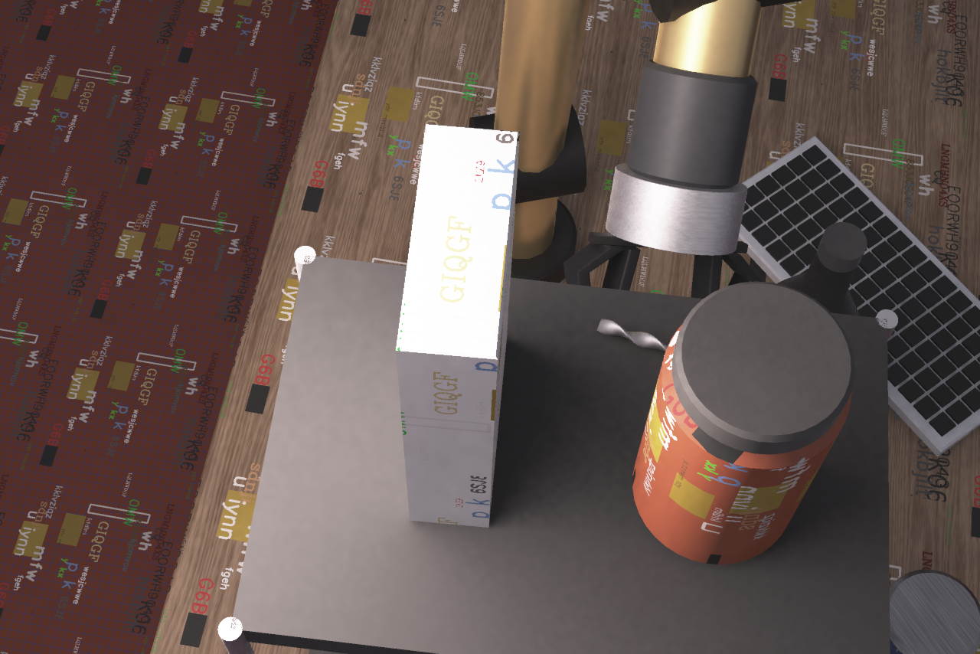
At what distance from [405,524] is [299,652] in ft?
1.82

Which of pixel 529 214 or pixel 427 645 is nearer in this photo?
pixel 427 645

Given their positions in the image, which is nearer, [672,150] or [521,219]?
[672,150]

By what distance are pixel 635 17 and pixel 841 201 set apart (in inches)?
11.18

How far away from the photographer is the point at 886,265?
1.34 m

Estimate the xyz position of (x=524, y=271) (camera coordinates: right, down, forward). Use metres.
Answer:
(0.030, -0.048, 1.306)

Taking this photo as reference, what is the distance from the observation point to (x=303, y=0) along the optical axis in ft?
8.11

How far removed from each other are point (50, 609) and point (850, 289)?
1187mm

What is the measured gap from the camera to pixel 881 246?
134.6 centimetres

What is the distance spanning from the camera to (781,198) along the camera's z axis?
136.7 centimetres

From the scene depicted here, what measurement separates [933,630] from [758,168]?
0.49m

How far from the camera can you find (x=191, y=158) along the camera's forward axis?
7.620 ft

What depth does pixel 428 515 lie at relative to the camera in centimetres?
65.9

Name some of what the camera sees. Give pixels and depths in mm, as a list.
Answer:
- box (456, 322): 522 mm
- jar (741, 420): 544 mm

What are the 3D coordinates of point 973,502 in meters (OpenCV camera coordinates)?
(0.402, 0.146, 1.252)

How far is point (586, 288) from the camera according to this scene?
72.3 centimetres

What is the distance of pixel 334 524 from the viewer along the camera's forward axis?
665 millimetres
